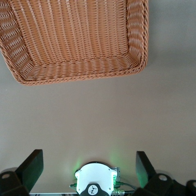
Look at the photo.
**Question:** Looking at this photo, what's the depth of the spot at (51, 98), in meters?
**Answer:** 0.518m

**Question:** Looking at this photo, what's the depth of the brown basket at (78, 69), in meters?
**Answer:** 0.424m

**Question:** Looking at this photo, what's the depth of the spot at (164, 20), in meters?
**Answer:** 0.388m

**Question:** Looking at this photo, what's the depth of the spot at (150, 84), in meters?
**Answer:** 0.480m

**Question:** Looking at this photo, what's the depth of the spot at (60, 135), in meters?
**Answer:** 0.599m

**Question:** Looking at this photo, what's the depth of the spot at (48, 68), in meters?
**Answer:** 0.443m

